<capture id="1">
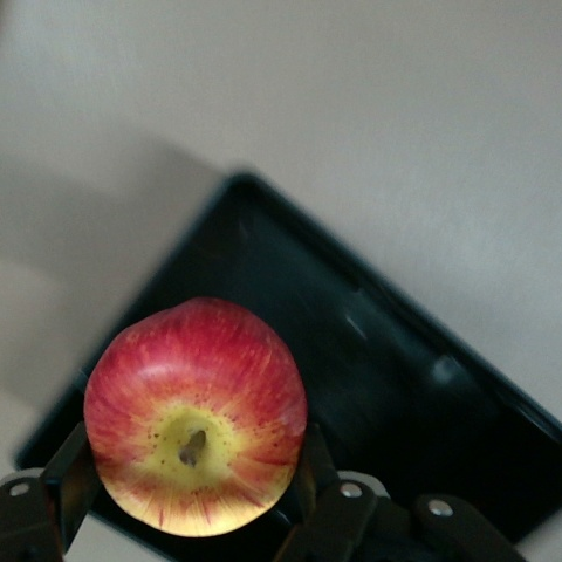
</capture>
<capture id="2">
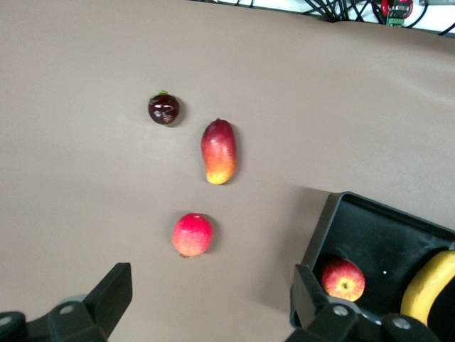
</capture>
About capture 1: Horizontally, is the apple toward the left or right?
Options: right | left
left
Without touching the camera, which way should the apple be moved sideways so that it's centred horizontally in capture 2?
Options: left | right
left
